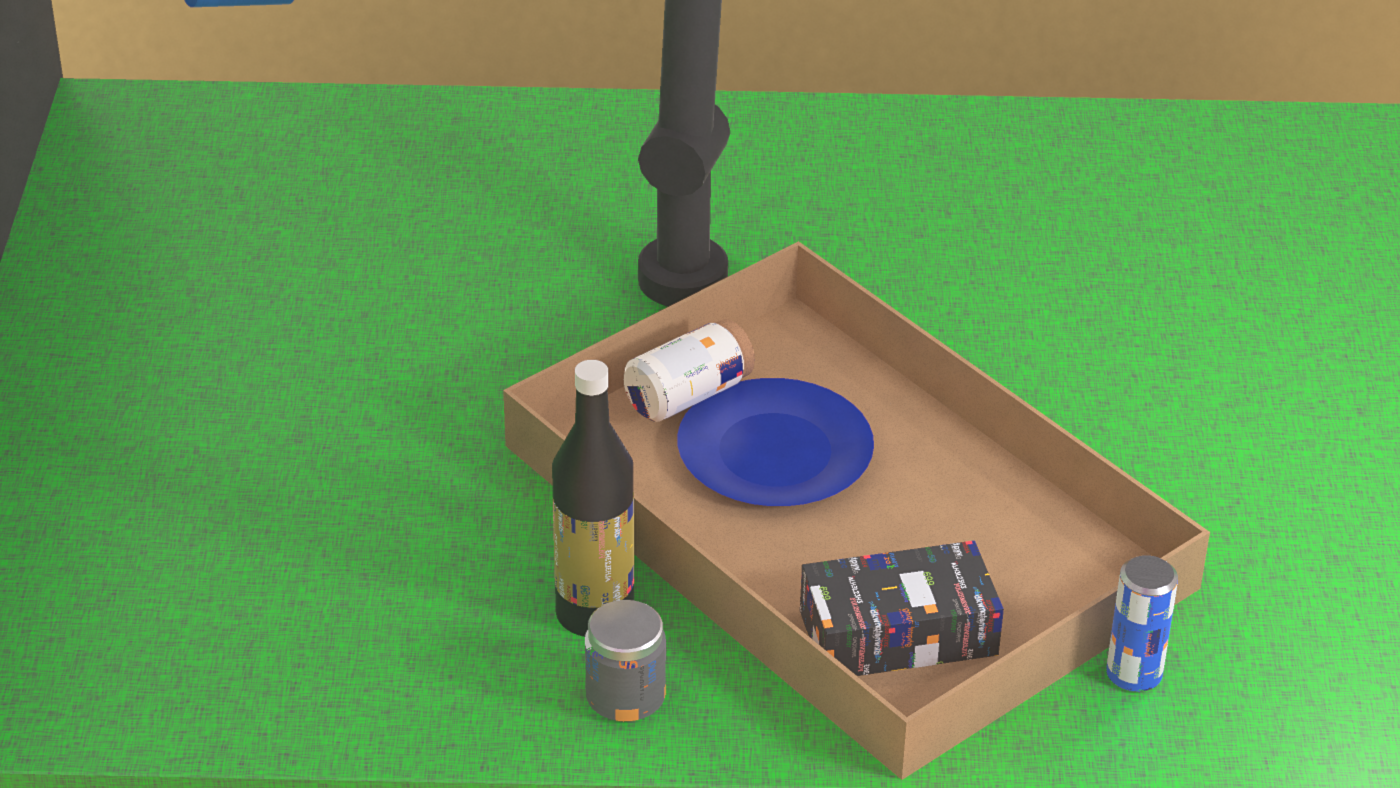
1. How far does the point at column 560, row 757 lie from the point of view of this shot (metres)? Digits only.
2.69
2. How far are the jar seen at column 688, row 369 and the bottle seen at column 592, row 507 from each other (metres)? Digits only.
0.33
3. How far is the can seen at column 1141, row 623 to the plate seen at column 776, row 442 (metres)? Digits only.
0.49
